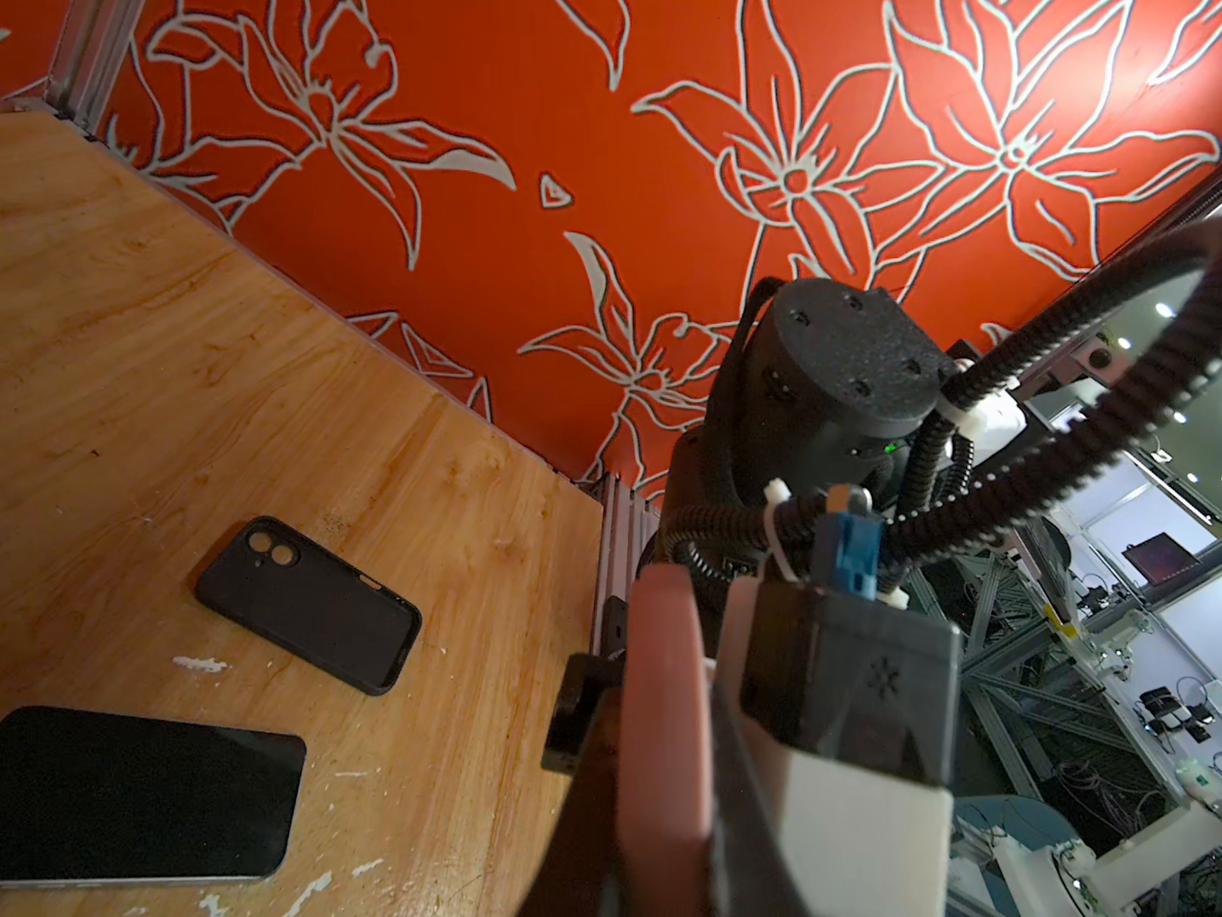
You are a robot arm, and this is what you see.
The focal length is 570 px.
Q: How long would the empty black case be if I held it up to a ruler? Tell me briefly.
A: 15.3 centimetres.
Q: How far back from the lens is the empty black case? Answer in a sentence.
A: I'd estimate 43.2 centimetres.
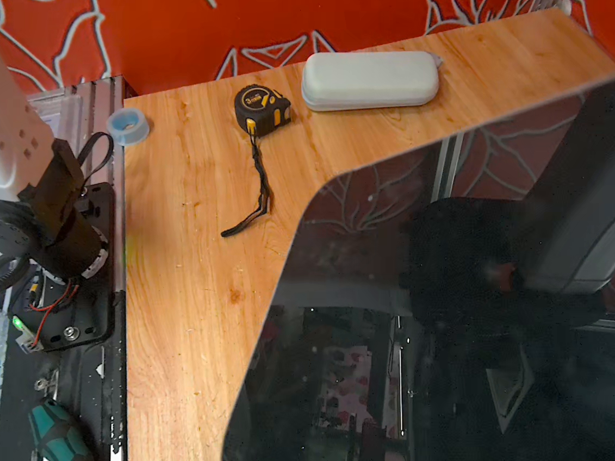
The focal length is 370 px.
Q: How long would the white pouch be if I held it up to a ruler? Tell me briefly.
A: 18.1 centimetres.
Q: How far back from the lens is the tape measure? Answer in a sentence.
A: I'd estimate 47.6 centimetres.
